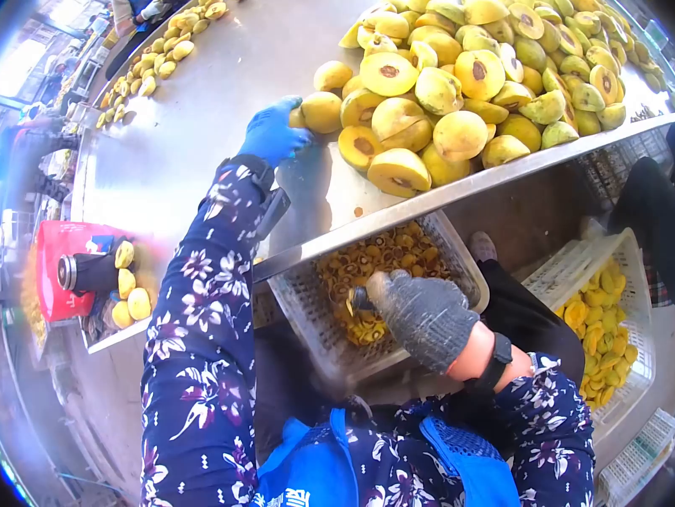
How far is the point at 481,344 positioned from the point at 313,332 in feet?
1.211

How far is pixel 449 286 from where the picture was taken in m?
0.255

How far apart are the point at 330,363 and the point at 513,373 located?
0.385 m

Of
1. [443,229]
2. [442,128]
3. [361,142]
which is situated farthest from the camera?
[443,229]

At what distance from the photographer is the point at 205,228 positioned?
0.219 m

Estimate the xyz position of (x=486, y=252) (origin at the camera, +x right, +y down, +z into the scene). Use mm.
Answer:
(395, -6, 605)

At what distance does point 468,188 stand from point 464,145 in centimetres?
4.7

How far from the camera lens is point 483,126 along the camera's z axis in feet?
0.741

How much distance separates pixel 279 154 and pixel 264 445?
0.407 metres

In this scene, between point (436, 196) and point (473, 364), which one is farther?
point (436, 196)

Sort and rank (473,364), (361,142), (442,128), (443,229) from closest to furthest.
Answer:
1. (473,364)
2. (442,128)
3. (361,142)
4. (443,229)

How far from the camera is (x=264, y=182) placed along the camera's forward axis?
0.257m

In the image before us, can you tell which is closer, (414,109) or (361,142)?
(414,109)

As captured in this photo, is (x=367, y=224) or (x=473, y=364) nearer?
(x=473, y=364)

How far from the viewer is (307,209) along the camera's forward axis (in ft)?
1.171

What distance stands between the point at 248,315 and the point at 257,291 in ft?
1.361

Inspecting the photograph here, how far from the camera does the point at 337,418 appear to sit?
0.249 meters

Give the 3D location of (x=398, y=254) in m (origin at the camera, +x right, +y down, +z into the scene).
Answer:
(0.156, 0.003, 0.645)

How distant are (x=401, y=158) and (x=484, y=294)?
0.295 metres

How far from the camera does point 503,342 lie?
0.202 metres

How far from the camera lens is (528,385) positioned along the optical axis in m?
0.172

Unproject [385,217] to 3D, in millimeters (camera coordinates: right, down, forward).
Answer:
(53, -39, 278)

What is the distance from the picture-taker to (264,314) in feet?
2.080
